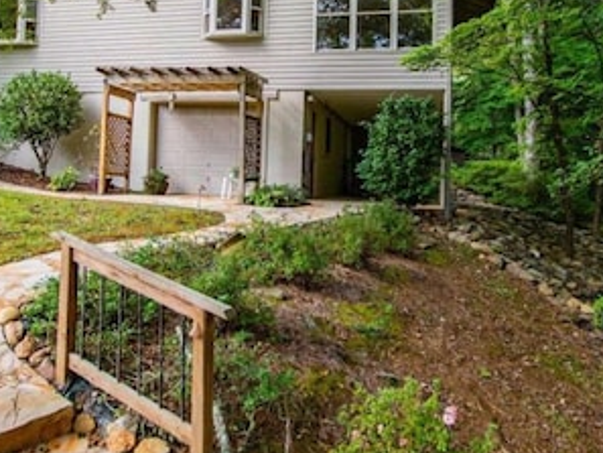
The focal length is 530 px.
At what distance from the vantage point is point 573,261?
8.08 metres

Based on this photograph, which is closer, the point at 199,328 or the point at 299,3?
the point at 199,328

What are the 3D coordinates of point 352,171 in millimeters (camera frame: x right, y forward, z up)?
(1398, 15452, 1680)

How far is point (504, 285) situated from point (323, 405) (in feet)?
12.6

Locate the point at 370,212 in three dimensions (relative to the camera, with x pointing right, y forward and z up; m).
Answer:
(0.88, 7.21, 0.24)

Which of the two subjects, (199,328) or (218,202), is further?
(218,202)

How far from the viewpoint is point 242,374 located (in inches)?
135

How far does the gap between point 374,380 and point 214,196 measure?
7.71m

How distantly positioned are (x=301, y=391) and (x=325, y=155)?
987cm

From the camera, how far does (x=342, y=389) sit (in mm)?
3765

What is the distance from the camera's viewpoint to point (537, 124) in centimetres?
953

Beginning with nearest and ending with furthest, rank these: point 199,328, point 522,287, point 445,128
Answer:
point 199,328 → point 522,287 → point 445,128

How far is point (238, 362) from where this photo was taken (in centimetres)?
348

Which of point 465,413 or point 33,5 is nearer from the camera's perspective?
point 465,413

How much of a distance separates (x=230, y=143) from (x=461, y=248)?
5.54m

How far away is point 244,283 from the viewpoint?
4.36m

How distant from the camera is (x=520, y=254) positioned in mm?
7754

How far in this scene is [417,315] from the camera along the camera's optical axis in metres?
5.21

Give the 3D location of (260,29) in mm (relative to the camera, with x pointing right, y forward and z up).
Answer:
(-861, 10487, 4095)

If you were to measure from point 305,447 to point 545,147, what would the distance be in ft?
24.3

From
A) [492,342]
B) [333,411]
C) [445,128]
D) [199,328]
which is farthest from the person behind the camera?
[445,128]

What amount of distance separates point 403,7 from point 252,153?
4147mm

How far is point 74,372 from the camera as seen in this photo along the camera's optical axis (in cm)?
331
